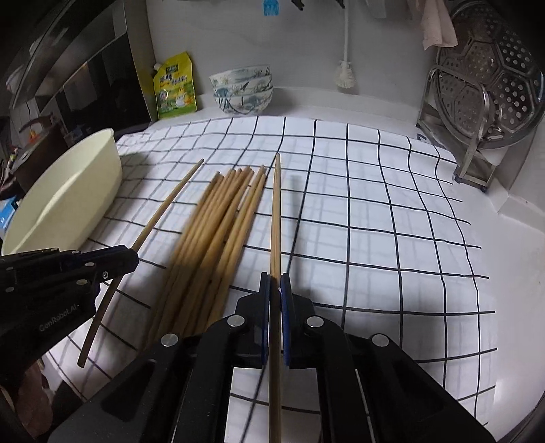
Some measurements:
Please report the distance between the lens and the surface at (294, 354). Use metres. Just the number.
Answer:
0.060
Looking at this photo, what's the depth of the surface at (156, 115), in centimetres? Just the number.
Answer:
44.4
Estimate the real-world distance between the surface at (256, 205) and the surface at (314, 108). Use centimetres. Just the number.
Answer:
32.5
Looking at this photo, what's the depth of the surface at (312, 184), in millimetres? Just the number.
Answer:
225
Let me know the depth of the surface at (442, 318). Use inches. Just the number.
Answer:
4.7
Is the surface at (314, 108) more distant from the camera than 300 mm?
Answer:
yes
